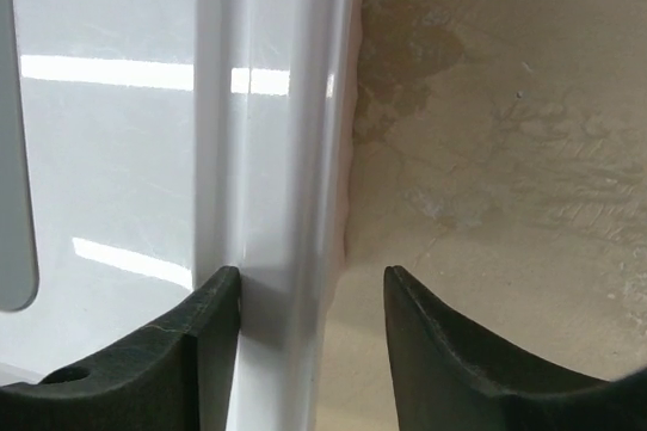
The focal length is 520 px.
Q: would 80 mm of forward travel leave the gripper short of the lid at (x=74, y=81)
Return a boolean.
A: false
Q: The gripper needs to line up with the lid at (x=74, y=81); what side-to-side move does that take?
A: 71 mm to the left
